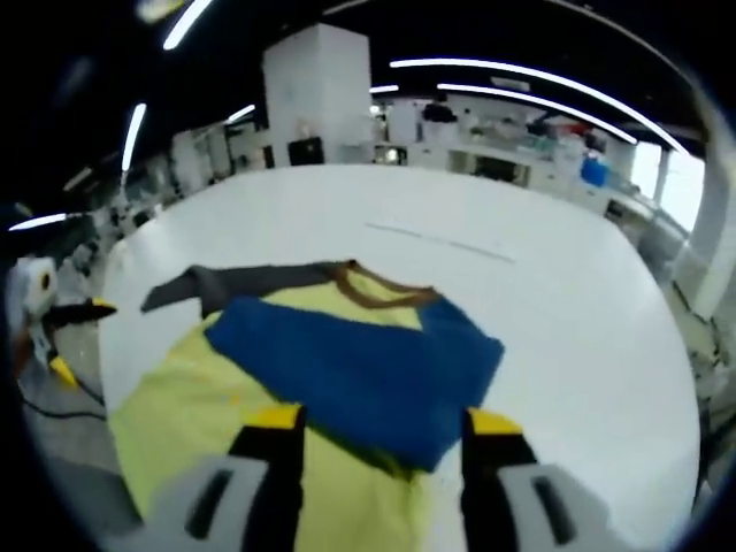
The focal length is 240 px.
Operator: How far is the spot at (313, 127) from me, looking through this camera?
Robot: ~7.0 ft
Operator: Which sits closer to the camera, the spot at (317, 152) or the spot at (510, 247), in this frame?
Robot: The spot at (510, 247)
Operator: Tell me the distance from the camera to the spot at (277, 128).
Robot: ~7.5 ft
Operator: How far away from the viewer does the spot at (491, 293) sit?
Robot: ~1.0 ft
